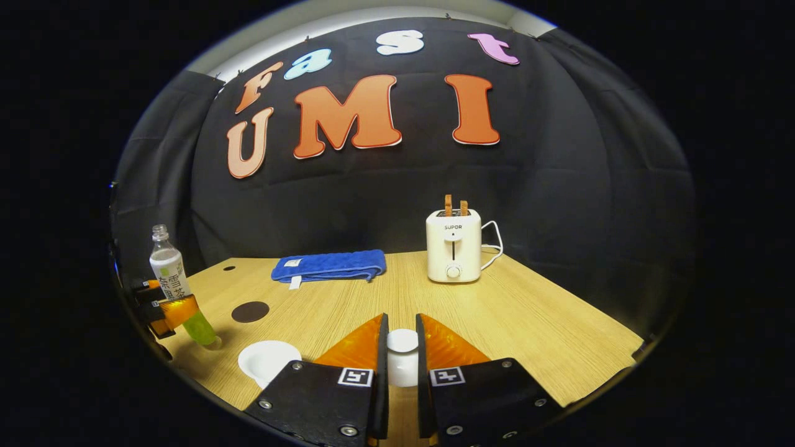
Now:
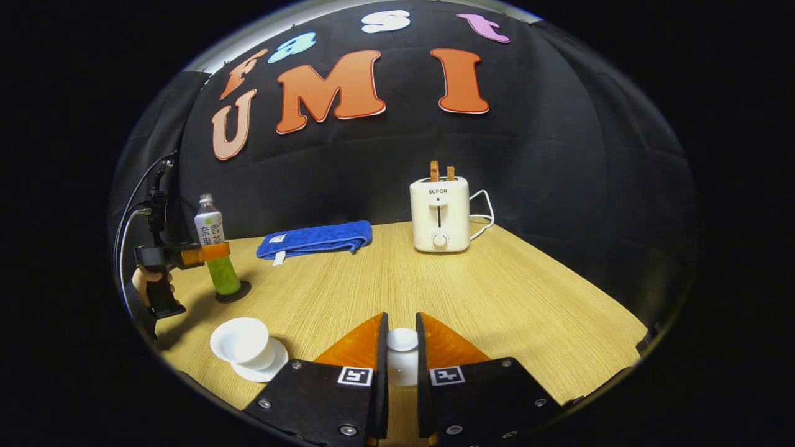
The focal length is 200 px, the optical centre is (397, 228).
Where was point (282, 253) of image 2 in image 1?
[298, 278]
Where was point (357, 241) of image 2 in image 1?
[373, 270]
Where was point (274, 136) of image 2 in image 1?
[292, 160]
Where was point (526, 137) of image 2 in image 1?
[534, 167]
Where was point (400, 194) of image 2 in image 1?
[415, 225]
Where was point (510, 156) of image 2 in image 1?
[519, 186]
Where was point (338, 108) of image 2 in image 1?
[355, 136]
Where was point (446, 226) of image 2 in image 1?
[460, 258]
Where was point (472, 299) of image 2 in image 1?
[483, 326]
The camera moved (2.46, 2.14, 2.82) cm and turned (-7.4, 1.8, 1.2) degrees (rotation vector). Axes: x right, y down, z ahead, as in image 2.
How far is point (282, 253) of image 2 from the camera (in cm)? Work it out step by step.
Match in image 1: (298, 278)
Lens distortion: too large to triangulate
Depth ≈ 51.3 cm
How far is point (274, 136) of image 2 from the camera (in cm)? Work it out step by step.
Match in image 1: (292, 160)
Lens distortion: too large to triangulate
Depth ≈ 55.3 cm
